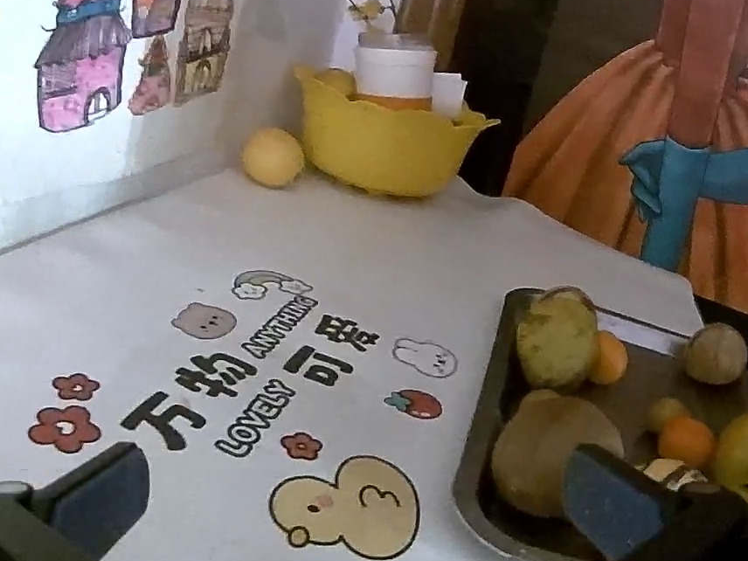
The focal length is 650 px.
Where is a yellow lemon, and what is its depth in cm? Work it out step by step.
Position in the image: (273, 157)
Edge pixels: (251, 136), (294, 179)
Size in the image = sqrt((294 - 251)^2 + (179 - 136)^2) = 61 px
Actual size: about 5.7 cm
Distance from the camera = focal length * actual size / size in the image = 650 * 5.7 / 61 = 60.7 cm
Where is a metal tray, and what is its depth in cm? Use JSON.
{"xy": [653, 374], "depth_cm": 43.7}
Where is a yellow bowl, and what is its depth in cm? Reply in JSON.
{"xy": [410, 153], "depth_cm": 61.1}
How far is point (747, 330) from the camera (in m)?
0.925
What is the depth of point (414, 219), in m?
0.622
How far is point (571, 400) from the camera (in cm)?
28.5
